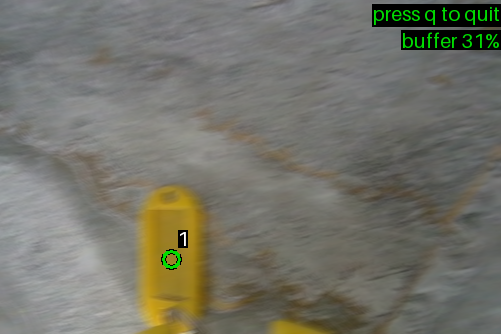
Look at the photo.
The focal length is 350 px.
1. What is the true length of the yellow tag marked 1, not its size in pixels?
1.5 inches
